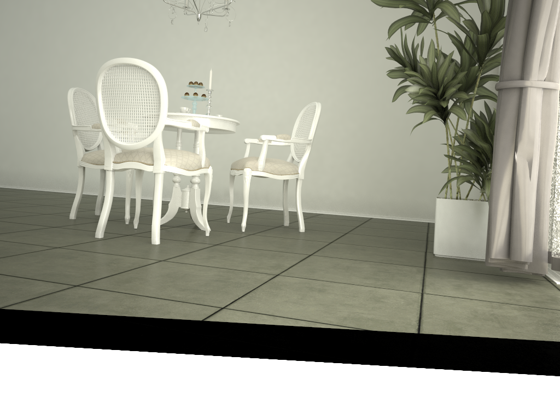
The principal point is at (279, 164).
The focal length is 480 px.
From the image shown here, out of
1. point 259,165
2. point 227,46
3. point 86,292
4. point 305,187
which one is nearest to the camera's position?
point 86,292

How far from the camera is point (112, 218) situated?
13.1 ft

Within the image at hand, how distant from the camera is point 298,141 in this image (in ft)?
12.2

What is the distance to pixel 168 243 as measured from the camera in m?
2.87

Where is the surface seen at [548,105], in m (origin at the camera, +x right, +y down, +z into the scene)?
(1.25, -0.27, 2.25)

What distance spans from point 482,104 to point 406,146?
91cm

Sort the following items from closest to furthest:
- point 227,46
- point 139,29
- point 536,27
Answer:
1. point 536,27
2. point 227,46
3. point 139,29

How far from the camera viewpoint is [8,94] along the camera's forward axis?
23.8 feet

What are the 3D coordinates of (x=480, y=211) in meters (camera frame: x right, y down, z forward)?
(1.19, 0.28, 2.87)

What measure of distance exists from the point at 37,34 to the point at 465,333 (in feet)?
24.3

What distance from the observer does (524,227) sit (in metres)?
2.18

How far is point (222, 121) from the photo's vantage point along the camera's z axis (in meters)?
3.49

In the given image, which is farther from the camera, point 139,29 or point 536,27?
point 139,29

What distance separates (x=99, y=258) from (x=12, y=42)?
20.7 ft

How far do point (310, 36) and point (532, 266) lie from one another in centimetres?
421

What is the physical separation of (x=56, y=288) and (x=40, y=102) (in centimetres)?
614

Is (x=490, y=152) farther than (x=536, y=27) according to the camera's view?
Yes

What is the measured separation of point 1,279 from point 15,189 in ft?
19.1

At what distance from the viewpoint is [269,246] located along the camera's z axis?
2.96 m

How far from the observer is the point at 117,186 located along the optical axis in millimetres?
6608

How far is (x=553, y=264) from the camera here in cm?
212

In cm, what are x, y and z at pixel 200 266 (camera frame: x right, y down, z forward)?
(-37, 47, 223)

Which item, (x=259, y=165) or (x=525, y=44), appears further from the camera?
(x=259, y=165)
